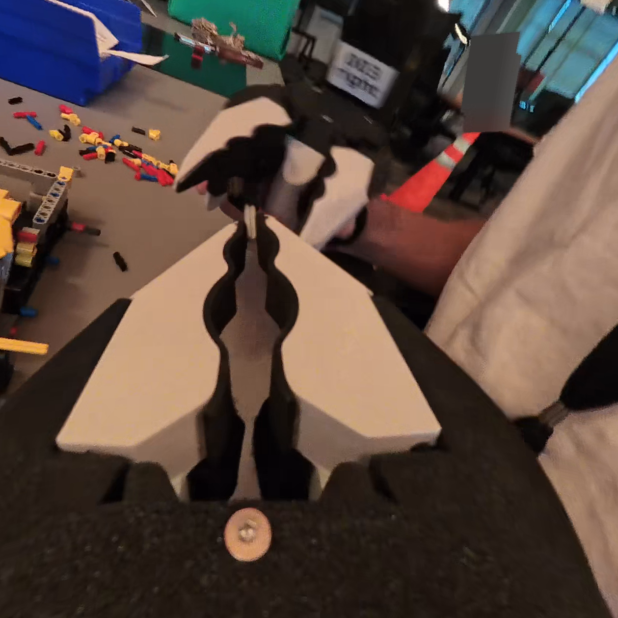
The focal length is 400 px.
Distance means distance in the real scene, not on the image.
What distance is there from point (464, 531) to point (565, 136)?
13.16 inches

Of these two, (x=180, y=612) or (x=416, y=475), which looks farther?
(x=416, y=475)

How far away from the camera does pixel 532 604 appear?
53 mm

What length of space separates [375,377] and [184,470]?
0.130ft

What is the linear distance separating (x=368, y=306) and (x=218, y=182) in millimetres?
138

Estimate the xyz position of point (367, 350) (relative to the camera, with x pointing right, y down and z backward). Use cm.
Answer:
(1.1, 0.8, -8.5)

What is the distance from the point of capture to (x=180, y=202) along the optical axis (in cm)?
36.4

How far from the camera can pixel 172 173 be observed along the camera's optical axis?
0.390 m

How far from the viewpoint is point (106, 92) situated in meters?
0.485

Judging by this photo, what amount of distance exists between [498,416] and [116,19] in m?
0.699

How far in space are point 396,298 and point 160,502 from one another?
438 millimetres

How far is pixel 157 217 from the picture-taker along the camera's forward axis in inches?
13.00

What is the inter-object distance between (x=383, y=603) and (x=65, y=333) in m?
0.221

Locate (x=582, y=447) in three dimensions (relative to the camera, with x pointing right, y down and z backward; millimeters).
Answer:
(130, 64, -223)

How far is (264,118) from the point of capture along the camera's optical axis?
0.203 meters

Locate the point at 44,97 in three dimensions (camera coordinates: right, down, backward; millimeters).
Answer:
(-308, -247, -397)

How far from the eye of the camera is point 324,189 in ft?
0.603

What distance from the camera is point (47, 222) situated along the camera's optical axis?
214 mm

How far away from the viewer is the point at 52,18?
347 mm
